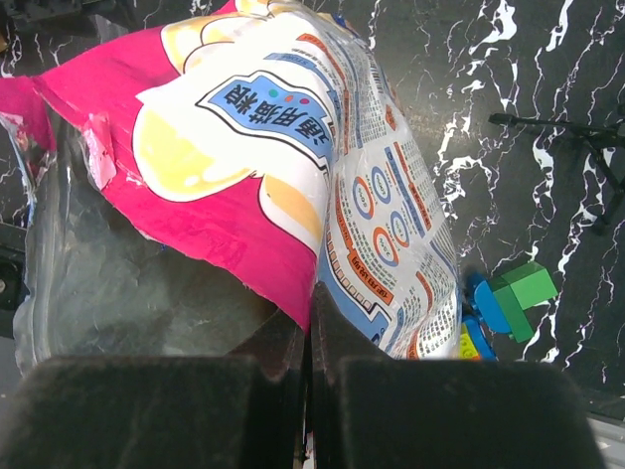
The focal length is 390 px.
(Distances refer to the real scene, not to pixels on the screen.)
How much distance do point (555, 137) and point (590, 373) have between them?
0.888 feet

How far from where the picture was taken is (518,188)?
412 millimetres

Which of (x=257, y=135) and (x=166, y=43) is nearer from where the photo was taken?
(x=257, y=135)

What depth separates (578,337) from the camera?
1.419ft

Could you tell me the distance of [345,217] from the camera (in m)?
0.17

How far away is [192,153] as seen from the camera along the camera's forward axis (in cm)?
12.9

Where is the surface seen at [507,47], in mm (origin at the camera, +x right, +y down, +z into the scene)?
(196, -188, 388)

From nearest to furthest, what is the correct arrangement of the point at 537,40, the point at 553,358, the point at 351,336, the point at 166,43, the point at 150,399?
the point at 150,399 < the point at 351,336 < the point at 166,43 < the point at 537,40 < the point at 553,358

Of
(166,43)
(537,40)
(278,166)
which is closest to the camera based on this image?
(278,166)

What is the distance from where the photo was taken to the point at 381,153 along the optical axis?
217 mm

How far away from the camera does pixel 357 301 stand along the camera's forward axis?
165mm

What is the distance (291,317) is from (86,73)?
0.385 ft

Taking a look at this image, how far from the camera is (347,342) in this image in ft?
0.28

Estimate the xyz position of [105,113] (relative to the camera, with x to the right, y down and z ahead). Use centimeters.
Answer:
(-7.1, -4.1, 13.2)

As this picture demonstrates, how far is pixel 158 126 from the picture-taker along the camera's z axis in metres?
0.13

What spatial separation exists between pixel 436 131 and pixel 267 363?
389 millimetres

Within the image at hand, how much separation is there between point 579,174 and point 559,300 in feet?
0.46

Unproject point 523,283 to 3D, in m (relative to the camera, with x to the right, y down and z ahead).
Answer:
(0.218, 0.051, 0.399)

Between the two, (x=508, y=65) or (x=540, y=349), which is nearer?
(x=508, y=65)

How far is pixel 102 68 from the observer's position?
0.14 meters

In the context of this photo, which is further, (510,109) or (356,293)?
(510,109)

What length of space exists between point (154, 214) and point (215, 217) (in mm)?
19

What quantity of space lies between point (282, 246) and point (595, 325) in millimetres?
460
